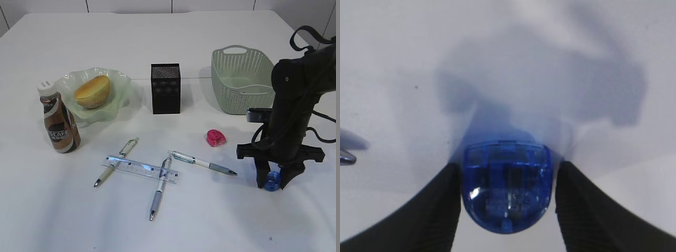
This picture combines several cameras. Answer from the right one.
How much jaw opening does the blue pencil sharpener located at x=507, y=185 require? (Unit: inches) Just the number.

1.4

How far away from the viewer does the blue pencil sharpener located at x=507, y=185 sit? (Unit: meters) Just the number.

0.101

